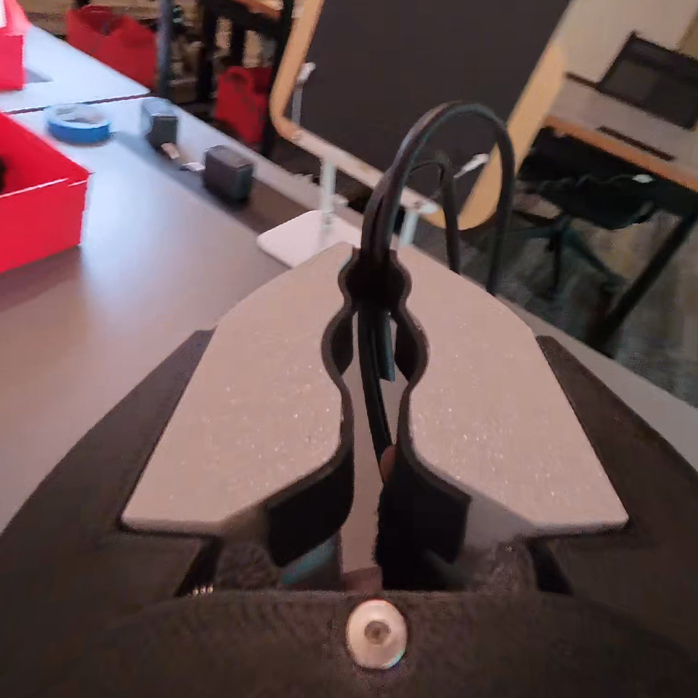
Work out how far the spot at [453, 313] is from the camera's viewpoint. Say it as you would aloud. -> Ten centimetres
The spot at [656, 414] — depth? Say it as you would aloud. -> Sixty-eight centimetres
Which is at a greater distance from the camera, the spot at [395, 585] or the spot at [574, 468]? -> The spot at [395, 585]
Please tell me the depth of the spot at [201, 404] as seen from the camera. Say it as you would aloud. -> Eight centimetres
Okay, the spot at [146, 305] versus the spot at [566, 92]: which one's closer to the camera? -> The spot at [146, 305]
